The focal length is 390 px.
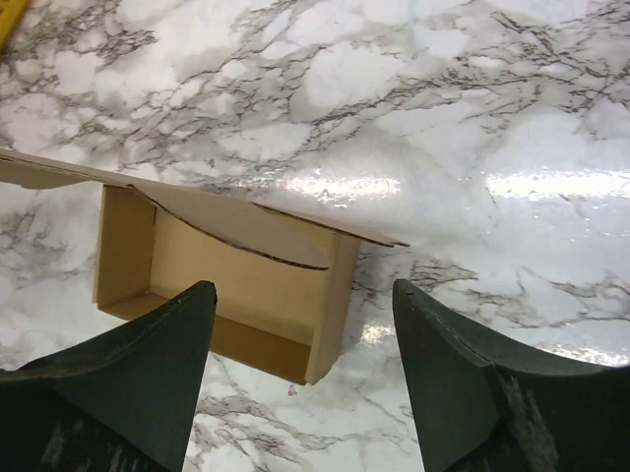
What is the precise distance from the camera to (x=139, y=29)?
1.064 ft

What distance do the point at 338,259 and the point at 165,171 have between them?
180 mm

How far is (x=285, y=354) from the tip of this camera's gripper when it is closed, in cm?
12.7

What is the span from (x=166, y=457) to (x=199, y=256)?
21.7 centimetres

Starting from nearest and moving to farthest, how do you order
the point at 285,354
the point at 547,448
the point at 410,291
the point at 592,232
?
the point at 547,448 → the point at 410,291 → the point at 592,232 → the point at 285,354

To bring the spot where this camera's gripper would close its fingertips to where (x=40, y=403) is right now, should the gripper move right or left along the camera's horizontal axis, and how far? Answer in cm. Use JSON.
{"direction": "left", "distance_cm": 3.5}

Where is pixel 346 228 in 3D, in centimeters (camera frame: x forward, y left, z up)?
(25.3, -1.9, 0.6)

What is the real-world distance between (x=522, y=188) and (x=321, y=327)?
141 mm

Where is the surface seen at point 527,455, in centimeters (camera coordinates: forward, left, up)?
(5.9, -3.2, -3.4)

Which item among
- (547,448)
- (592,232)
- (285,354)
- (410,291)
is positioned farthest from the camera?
(285,354)

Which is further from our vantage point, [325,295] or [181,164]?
[181,164]

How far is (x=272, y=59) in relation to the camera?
0.28m

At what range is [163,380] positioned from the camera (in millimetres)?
101

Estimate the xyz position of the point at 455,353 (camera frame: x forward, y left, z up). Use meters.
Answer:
(0.081, -0.029, -0.024)

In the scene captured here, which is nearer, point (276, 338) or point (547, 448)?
point (547, 448)

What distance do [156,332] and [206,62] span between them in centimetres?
26.4

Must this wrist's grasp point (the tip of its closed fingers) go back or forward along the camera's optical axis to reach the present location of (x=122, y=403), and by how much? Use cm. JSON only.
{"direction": "back", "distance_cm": 6.9}

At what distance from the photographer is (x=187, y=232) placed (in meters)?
0.31

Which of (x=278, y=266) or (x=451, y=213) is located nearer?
(x=451, y=213)

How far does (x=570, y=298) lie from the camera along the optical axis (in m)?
0.21

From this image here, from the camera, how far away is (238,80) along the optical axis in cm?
29.0

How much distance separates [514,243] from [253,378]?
20.7 centimetres

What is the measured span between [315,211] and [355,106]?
0.08m

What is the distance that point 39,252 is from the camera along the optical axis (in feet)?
1.26

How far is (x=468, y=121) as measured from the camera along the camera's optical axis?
23.1cm

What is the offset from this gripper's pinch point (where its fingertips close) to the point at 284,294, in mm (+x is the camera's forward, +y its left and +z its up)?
(131, 18, -21)

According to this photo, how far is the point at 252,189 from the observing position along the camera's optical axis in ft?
0.95
